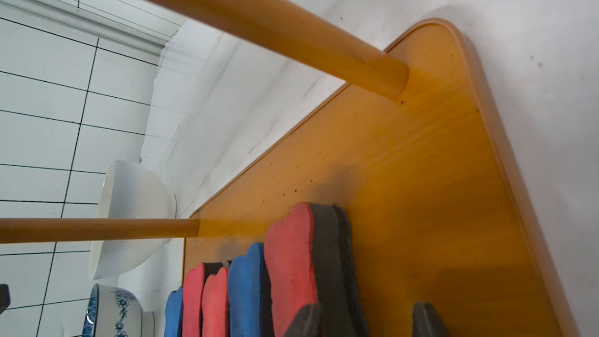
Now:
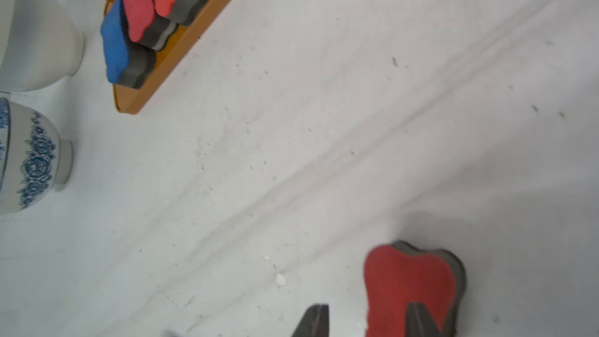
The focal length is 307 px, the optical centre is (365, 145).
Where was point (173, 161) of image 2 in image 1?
out of view
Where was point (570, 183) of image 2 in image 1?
out of view
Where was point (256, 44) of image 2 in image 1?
out of view
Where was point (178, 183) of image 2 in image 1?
out of view
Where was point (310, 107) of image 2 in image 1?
out of view
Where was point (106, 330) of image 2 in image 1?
out of view
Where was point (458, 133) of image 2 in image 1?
out of view
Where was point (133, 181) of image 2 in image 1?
out of view
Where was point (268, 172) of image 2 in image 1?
out of view
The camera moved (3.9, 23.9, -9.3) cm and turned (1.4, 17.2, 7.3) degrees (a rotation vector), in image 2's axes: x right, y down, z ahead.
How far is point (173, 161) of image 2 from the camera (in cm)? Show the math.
In image 1: out of view, so can't triangulate
Depth ≈ 23.8 cm
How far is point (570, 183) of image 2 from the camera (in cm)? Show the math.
In image 1: out of view, so can't triangulate
Depth ≈ 11.0 cm
